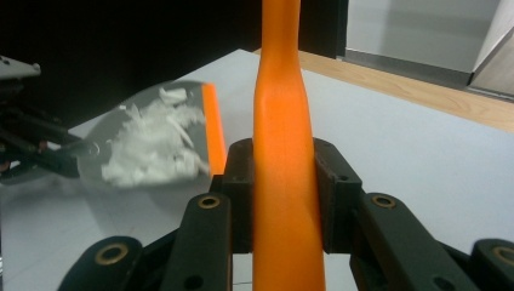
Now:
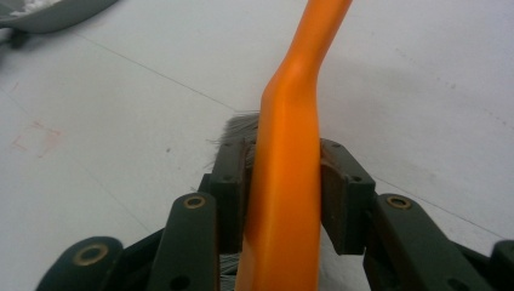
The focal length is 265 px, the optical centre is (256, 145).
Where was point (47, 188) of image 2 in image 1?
out of view
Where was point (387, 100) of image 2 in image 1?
out of view
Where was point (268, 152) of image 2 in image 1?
moved
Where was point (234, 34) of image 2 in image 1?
hidden
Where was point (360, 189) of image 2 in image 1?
on the gripper
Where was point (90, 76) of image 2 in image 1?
hidden
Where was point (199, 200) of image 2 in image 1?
on the gripper
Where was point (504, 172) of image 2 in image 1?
out of view
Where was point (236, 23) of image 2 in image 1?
hidden
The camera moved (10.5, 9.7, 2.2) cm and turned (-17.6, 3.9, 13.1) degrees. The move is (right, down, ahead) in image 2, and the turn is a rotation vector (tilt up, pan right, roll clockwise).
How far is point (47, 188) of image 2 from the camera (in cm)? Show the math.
In image 1: out of view, so can't triangulate
Estimated depth ~ 18.9 cm
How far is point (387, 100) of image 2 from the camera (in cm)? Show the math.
In image 1: out of view, so can't triangulate
Estimated depth ~ 15.8 cm
